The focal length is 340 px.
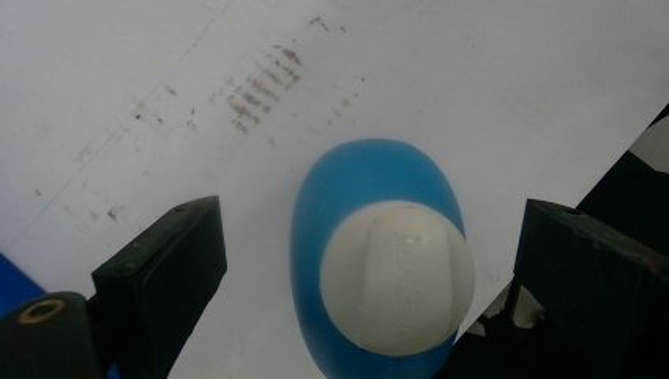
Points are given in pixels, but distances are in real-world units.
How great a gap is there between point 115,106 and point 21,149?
7.8cm

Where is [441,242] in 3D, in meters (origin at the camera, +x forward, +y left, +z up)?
(0.063, -0.019, -0.010)

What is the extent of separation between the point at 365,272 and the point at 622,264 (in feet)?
0.16

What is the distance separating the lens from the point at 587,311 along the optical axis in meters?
0.07

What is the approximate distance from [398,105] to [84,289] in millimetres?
276

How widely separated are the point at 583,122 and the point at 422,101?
0.13 m

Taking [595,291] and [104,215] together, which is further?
[104,215]

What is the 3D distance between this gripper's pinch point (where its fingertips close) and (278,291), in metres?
0.17

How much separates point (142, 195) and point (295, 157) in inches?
4.71

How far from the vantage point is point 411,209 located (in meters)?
0.07

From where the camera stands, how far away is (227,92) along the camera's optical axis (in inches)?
10.26

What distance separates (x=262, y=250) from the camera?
25.9 cm

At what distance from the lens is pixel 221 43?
26.1 cm

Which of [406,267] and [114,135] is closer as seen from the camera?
[406,267]

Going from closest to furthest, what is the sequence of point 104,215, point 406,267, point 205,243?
point 406,267 < point 205,243 < point 104,215

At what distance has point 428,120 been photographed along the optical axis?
10.34 inches

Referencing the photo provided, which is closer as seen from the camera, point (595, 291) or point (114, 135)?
point (595, 291)

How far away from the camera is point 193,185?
25.9 cm

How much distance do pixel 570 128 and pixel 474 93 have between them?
0.08 m

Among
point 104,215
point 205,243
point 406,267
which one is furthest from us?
point 104,215

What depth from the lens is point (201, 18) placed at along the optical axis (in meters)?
0.26

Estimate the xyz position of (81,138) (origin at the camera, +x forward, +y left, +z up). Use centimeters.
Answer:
(25.9, 19.3, 3.9)

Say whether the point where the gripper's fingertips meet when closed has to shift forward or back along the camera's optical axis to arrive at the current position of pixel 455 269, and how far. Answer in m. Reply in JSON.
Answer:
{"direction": "back", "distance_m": 0.048}

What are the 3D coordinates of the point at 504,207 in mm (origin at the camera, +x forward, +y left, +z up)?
(263, -130, -14)

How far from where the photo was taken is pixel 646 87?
0.27m

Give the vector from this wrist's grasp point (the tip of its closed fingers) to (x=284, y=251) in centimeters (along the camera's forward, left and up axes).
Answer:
(14.6, 4.8, -3.9)

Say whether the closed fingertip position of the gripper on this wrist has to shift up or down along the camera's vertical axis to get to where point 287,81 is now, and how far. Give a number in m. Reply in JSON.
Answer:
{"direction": "up", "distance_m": 0.090}
